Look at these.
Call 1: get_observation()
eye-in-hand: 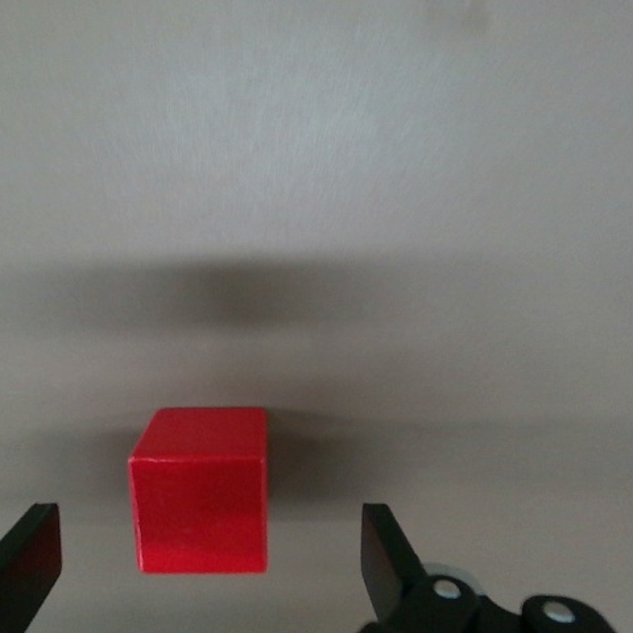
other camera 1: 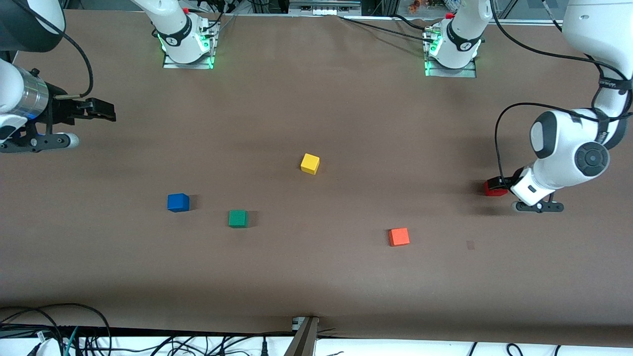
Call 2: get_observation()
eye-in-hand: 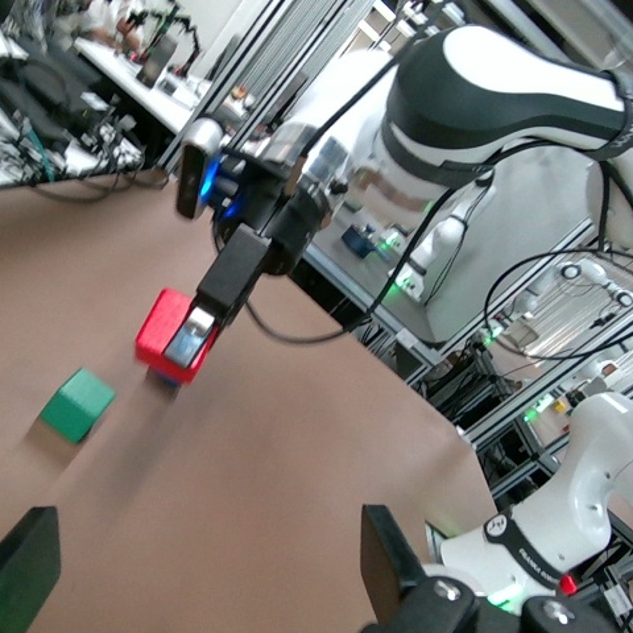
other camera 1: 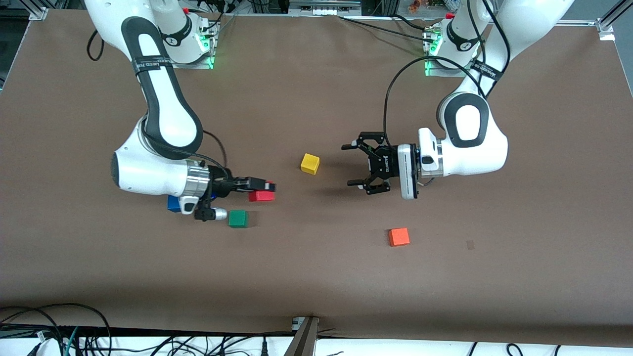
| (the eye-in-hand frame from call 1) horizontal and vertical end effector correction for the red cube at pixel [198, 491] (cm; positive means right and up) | -0.5, 0.4 |
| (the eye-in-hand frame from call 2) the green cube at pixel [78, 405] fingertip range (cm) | 39.2 |
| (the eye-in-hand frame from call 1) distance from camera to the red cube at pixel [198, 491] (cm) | 17.5 |
